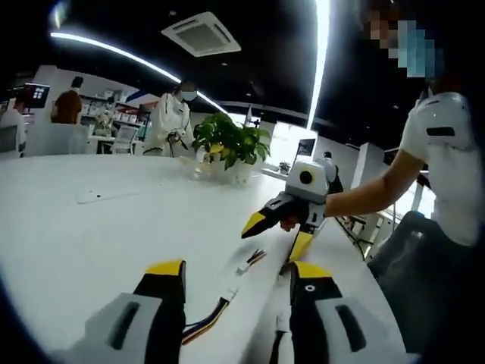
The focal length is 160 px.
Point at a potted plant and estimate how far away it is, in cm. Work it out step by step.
Position in the image: (235, 147)
Opposite edges: (213, 162), (245, 126)
Size in pixels = √((245 - 213)² + (162 - 126)²) = 48 px
Physical size ≈ 21.8 cm
Depth = focal length · physical size / size in pixels = 160 · 21.8 / 48 = 72.7 cm
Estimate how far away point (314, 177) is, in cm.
24.4
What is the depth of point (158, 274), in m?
0.076
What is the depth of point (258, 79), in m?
3.392
